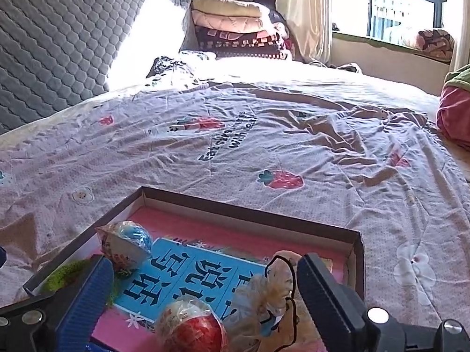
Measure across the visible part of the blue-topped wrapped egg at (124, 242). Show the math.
Real span ≈ 5.4 cm
Edges: (111, 223), (141, 265)
Span in the image = sqrt((141 - 111)^2 + (265 - 223)^2) = 52 px
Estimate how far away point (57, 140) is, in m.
0.60
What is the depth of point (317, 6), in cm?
203.8
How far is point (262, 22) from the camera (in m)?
1.67
